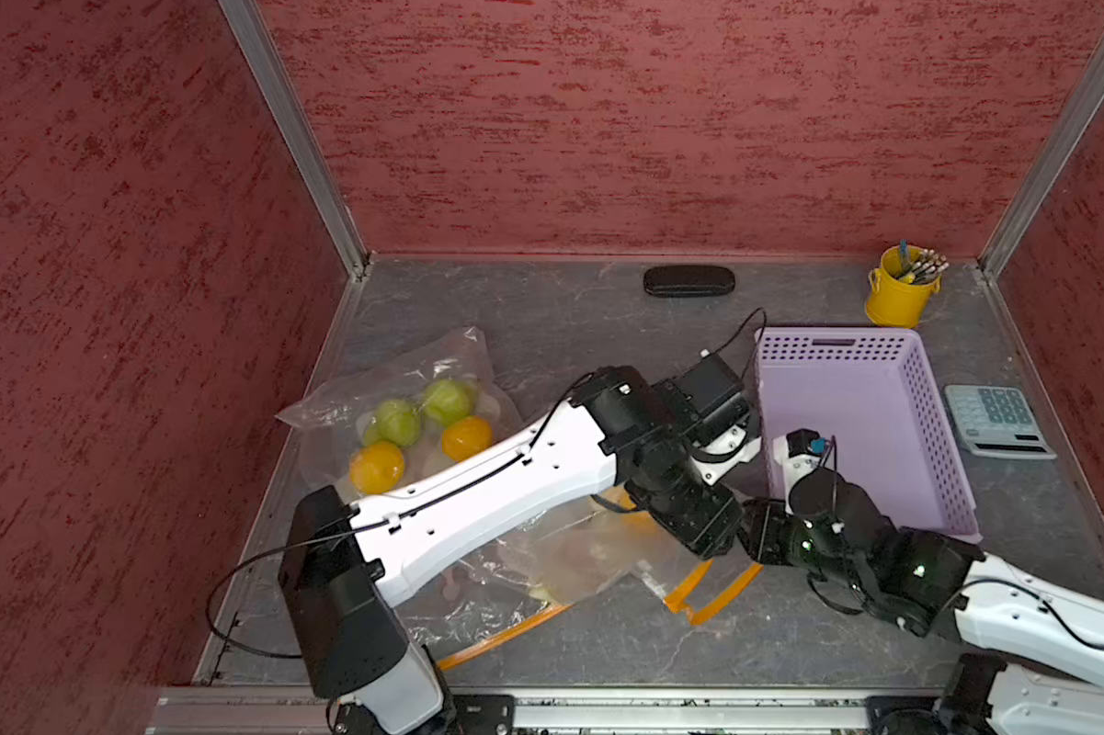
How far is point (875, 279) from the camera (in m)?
1.10
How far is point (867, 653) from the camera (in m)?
0.81
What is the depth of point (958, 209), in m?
1.18
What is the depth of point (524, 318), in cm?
114.9
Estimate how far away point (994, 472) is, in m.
0.97
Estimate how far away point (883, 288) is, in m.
1.08
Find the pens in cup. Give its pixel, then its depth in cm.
(917, 265), 99.4 cm
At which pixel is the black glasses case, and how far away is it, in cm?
(662, 278), 118.5 cm
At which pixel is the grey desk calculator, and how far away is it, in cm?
(993, 422), 99.8 cm
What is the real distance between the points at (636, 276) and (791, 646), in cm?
65.2
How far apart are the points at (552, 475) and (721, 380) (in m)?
0.17
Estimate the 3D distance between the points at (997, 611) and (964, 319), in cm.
72.9
